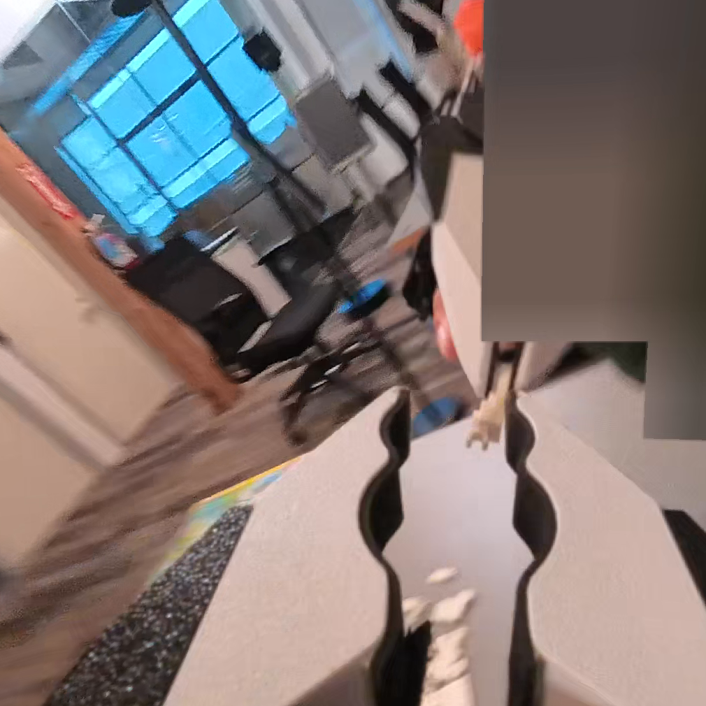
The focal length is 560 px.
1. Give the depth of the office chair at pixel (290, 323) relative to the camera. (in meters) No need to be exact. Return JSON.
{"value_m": 2.67}
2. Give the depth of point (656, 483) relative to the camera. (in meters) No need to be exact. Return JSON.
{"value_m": 0.40}
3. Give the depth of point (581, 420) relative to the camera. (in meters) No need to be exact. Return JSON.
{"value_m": 0.51}
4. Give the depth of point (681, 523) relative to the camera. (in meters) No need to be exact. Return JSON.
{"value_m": 0.08}
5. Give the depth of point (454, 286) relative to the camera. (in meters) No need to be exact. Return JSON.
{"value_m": 0.18}
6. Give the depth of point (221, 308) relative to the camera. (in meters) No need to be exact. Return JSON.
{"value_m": 2.48}
